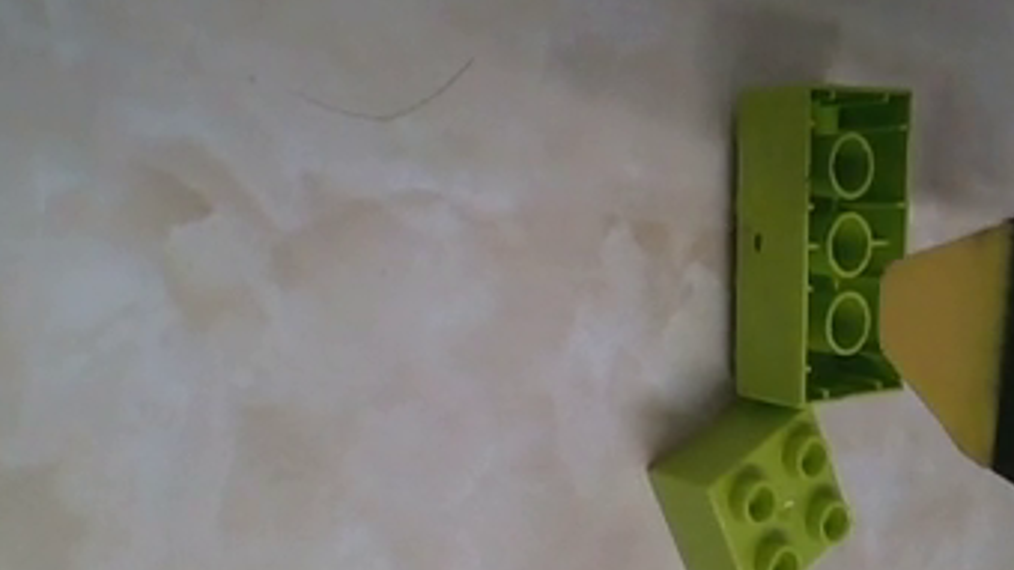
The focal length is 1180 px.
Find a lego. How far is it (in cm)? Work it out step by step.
Pixel: (753, 502)
Endpoints: (676, 536), (832, 469)
Apparent size = sqrt((832 - 676)^2 + (536 - 469)^2) = 170 px
Actual size: about 3.5 cm
Depth = focal length * actual size / apparent size = 1180 * 3.5 / 170 = 24.3 cm
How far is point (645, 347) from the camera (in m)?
0.240
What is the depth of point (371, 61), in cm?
19.9
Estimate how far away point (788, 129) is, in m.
0.232
